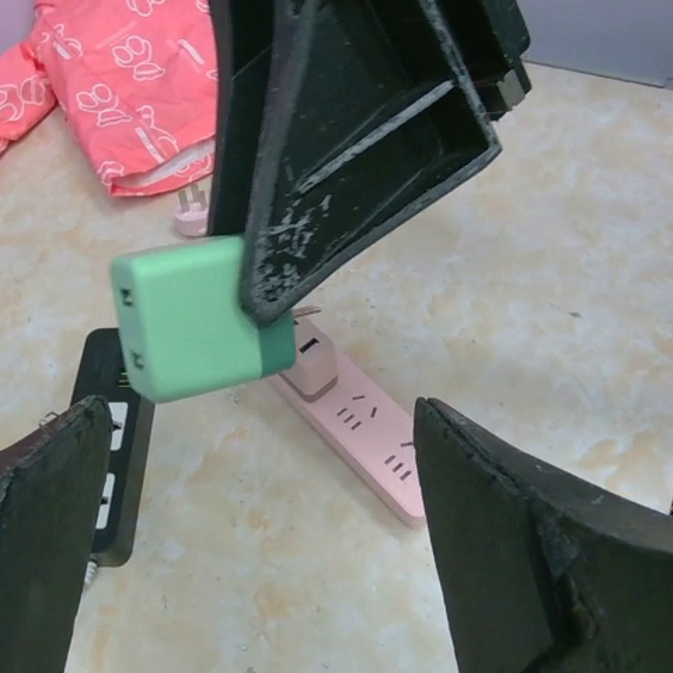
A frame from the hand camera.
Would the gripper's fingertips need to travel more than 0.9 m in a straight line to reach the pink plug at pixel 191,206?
No
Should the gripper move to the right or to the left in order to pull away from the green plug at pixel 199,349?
Right
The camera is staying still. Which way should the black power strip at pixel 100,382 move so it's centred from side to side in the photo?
Right
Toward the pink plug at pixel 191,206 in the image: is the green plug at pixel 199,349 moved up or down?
Up
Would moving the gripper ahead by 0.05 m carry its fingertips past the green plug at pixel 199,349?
Yes
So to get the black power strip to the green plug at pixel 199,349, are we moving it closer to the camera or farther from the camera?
Closer
